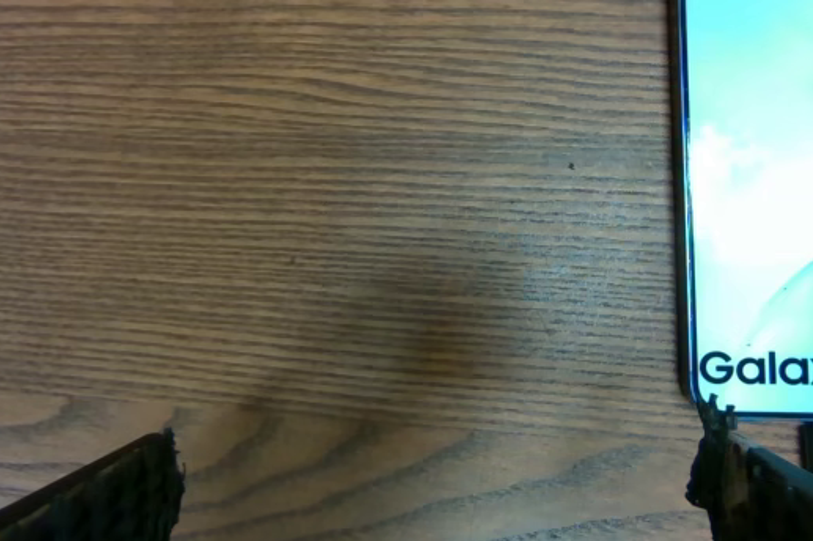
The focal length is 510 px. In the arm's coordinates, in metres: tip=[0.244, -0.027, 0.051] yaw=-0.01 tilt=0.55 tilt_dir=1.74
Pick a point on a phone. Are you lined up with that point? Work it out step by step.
Phone: pixel (798, 71)
Where the gripper would land: (442, 411)
Error right in the picture ≈ 0.101 m
Error up in the picture ≈ 0.099 m
Picture right, in the arm's axes = (cos(yaw), sin(yaw)) = (cos(-0.01), sin(-0.01)) = (1.000, -0.010)
Picture up, in the arm's axes = (-sin(yaw), cos(yaw)) = (0.010, 1.000)
Move = error right · picture right + error up · picture up = 0.101 · (1.000, -0.010) + 0.099 · (0.010, 1.000) = (0.102, 0.098) m
Target = tip + move = (0.244, -0.027) + (0.102, 0.098) = (0.346, 0.071) m
Length of the move = √(0.102² + 0.098²) = 0.141 m
Lined up (within 0.02 m)? 0.141 ≥ 0.02, so no
